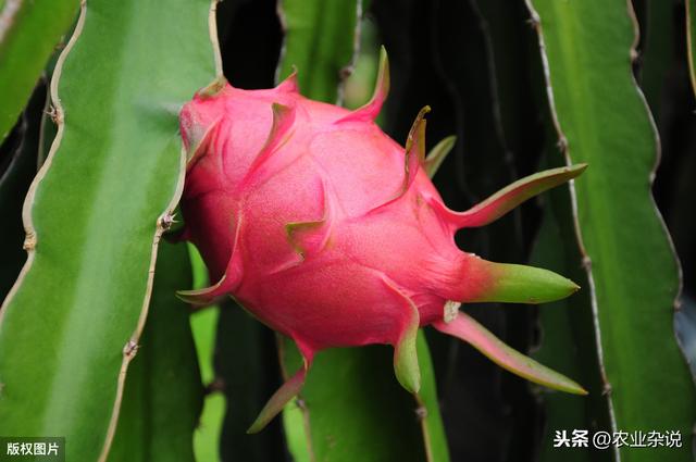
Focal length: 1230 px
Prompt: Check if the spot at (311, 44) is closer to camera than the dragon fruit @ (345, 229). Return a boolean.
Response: False

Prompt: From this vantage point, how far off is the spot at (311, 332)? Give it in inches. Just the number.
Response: 16.6

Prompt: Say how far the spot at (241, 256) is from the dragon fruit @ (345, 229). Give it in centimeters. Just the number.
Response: 3.7

